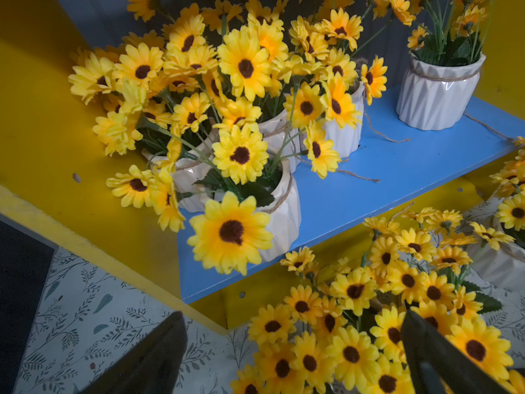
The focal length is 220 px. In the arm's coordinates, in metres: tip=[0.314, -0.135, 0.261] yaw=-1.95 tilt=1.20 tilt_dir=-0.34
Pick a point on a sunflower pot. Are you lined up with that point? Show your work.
Sunflower pot: pixel (437, 89)
Spot straight below the gripper: (306, 358)
Offset right in the picture ~ 0.186 m
Offset up in the picture ~ 0.258 m
Picture right, in the arm's axes = (cos(yaw), sin(yaw)) = (cos(-1.95), sin(-1.95)) = (-0.370, -0.929)
Picture up, in the arm's axes = (-sin(yaw), cos(yaw)) = (0.929, -0.370)
Move = offset right * picture right + offset up * picture up = 0.186 * (-0.370, -0.929) + 0.258 * (0.929, -0.370) = (0.171, -0.268) m
Goal = tip + move = (0.314, -0.135) + (0.171, -0.268) = (0.485, -0.403) m
Length of the move = sqrt(0.171**2 + (-0.268)**2) = 0.318 m
Lined up (within 0.02 m)? 0.318 >= 0.02, so no
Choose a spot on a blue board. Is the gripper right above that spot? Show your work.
Blue board: pixel (413, 166)
Spot straight below the gripper: (306, 358)
Offset right in the picture ~ 0.149 m
Offset up in the picture ~ 0.192 m
Picture right, in the arm's axes = (cos(yaw), sin(yaw)) = (cos(-1.95), sin(-1.95)) = (-0.370, -0.929)
Picture up, in the arm's axes = (-sin(yaw), cos(yaw)) = (0.929, -0.370)
Move = offset right * picture right + offset up * picture up = 0.149 * (-0.370, -0.929) + 0.192 * (0.929, -0.370) = (0.123, -0.209) m
Goal = tip + move = (0.314, -0.135) + (0.123, -0.209) = (0.437, -0.344) m
Length of the move = sqrt(0.123**2 + (-0.209)**2) = 0.243 m
Lined up (within 0.02 m)? 0.243 >= 0.02, so no
